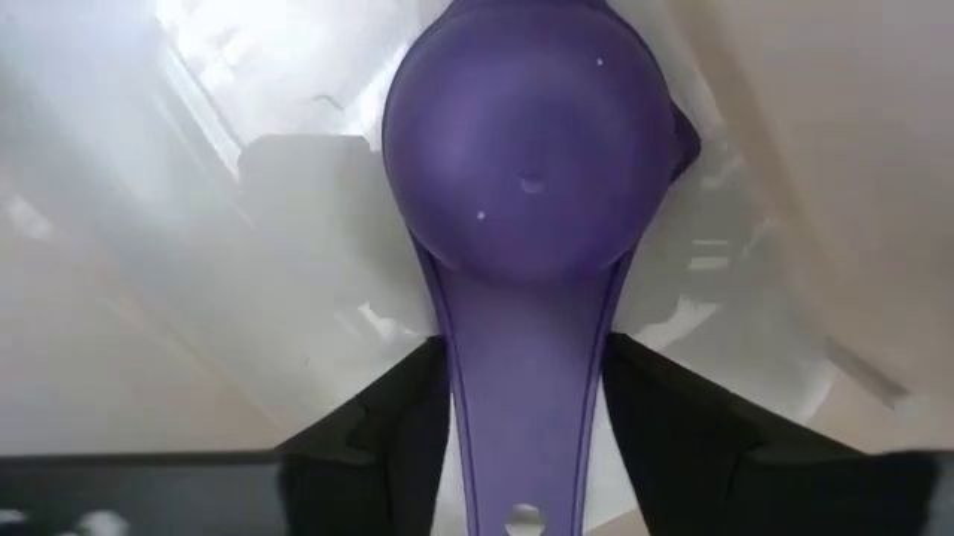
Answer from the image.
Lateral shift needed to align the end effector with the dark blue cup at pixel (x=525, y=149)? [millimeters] Left by 4 millimetres
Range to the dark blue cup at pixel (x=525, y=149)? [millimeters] About 69 millimetres
